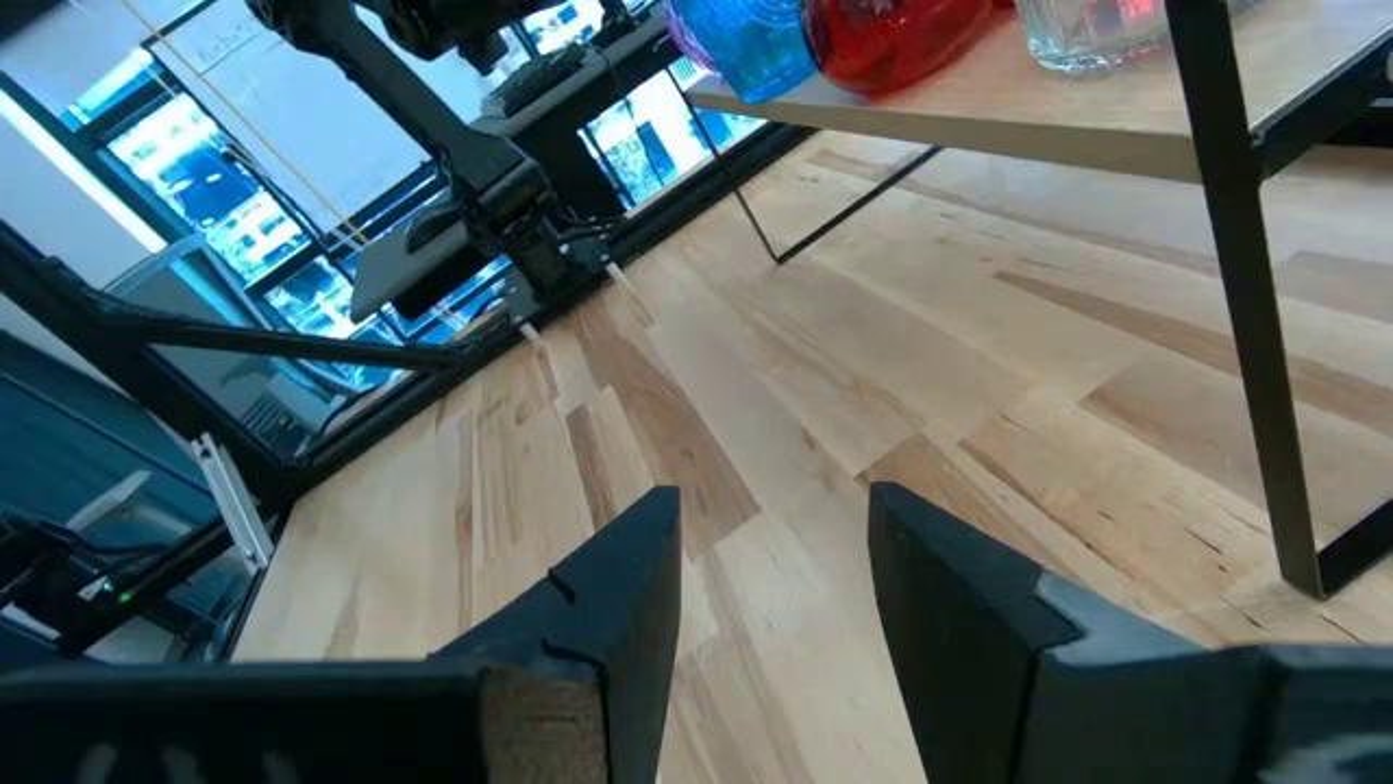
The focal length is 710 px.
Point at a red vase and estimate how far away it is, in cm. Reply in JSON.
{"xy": [882, 42], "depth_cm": 23.9}
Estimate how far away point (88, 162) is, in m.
2.734
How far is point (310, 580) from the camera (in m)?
0.571
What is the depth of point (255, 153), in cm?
282.1
